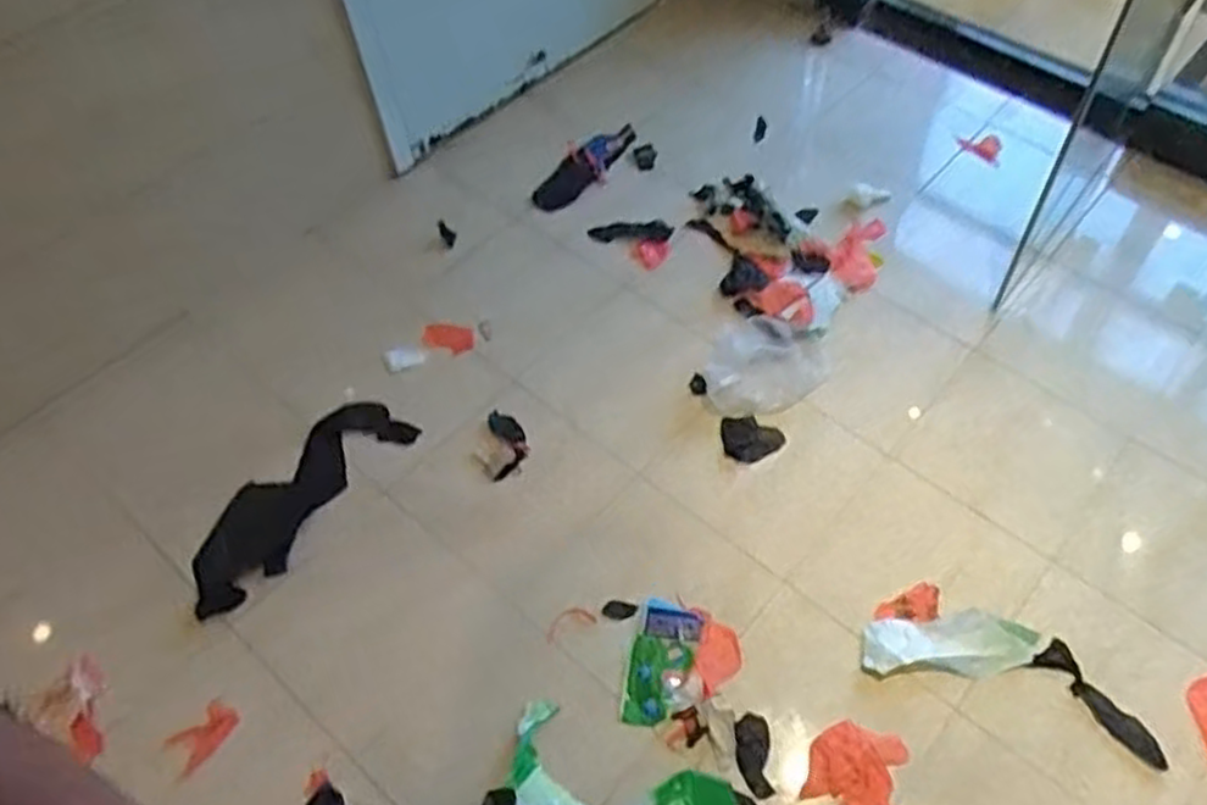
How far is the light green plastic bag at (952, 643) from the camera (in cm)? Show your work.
Edges: (860, 643), (1046, 643)
Physical span ≈ 27.9 cm
Span in the image = 1046 − 860 = 186 px
Focal length ≈ 890 px
Depth = focal length × physical span ÷ span in the image = 890 × 27.9 ÷ 186 = 133.5 cm
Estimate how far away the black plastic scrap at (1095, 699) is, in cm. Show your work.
Edges: (1035, 653), (1169, 768)
Physical span ≈ 25.2 cm
Span in the image = √((1169 − 1035)² + (768 − 653)²) = 177 px
Depth = focal length × physical span ÷ span in the image = 890 × 25.2 ÷ 177 = 126.7 cm
